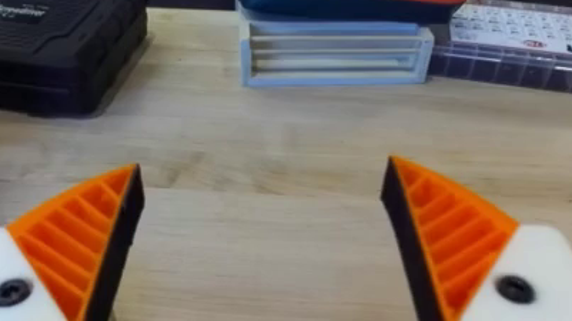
**Question:** For this image, is the camera closer to the surface at column 0, row 201 or not, when compared with the black case at pixel column 22, row 34? Reply YES or NO.
**Answer:** YES

**Question:** How do the surface at column 16, row 214 and the surface at column 485, row 57 compare, which is closer to the camera?
**Answer:** the surface at column 16, row 214

**Question:** Quick one: depth of the worktop at pixel column 264, row 170? I need it in centimetres. Roughly is fine. Write numbers in words.
**Answer:** forty-two centimetres

**Question:** Between the surface at column 110, row 22 and the surface at column 160, row 313, which is at greater depth?
**Answer:** the surface at column 110, row 22

**Question:** Please report the distance between the lens and the surface at column 13, row 107. I need it in centimetres. Roughly is fine. Write numbers in words.
**Answer:** forty-six centimetres

**Question:** What's the z-distance of the surface at column 189, row 104 from the camera? I need it in centimetres. Roughly is fine. Write numbers in words.
**Answer:** forty-nine centimetres

